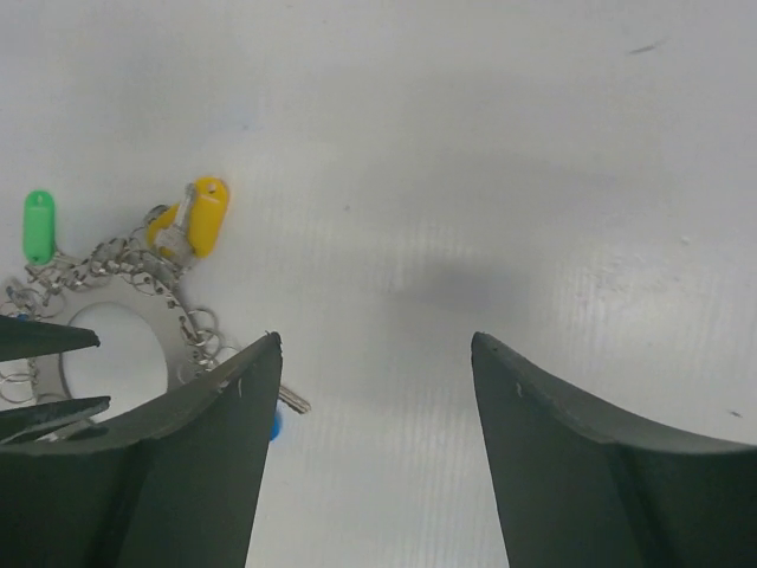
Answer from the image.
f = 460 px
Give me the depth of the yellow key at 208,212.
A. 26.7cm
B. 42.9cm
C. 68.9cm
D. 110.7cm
A.
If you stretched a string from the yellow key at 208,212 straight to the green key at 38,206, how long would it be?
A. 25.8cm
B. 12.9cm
B.
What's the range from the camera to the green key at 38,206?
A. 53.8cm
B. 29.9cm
B.
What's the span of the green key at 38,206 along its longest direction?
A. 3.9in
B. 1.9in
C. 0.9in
B.
